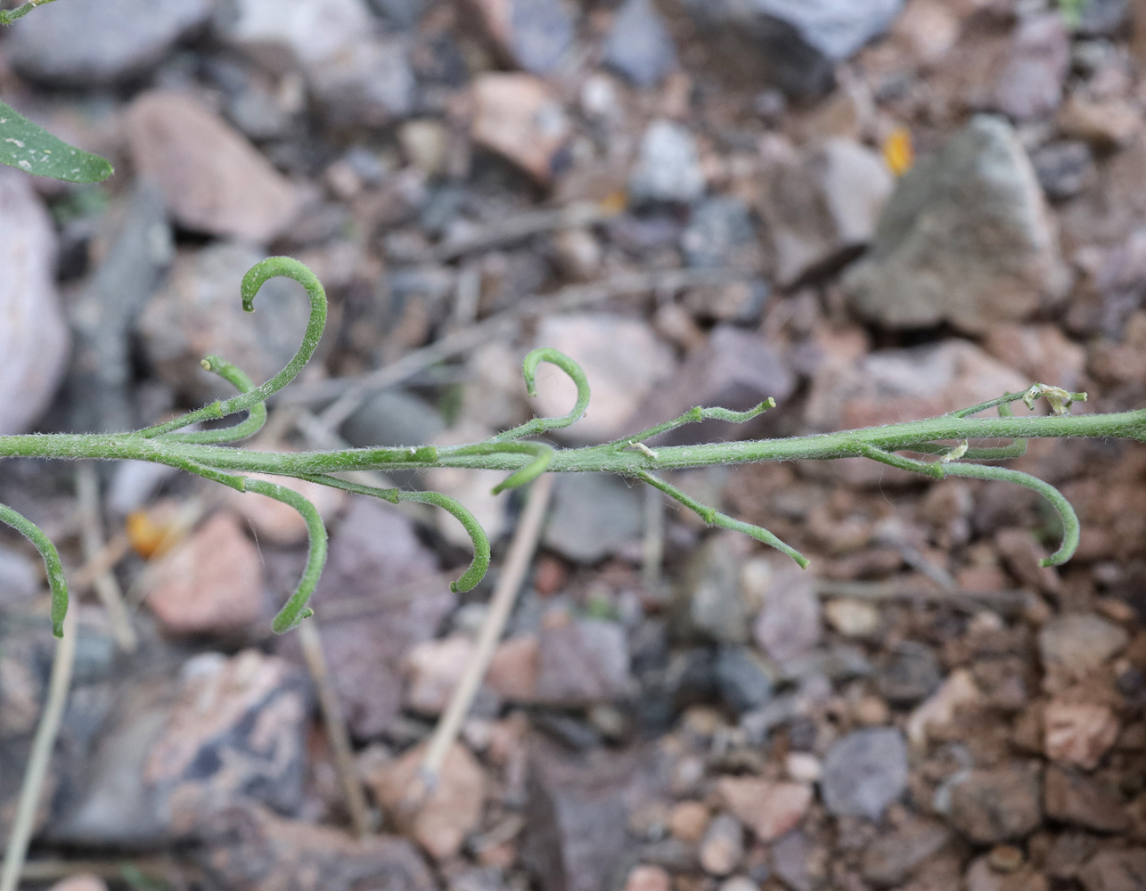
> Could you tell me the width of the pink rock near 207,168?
0.5 inches
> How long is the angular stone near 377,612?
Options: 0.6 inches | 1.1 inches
1.1 inches
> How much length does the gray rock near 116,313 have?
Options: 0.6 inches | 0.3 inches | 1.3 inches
1.3 inches
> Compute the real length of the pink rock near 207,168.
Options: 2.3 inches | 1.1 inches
1.1 inches
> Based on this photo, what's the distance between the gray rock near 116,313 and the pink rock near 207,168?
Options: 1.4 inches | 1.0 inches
1.0 inches
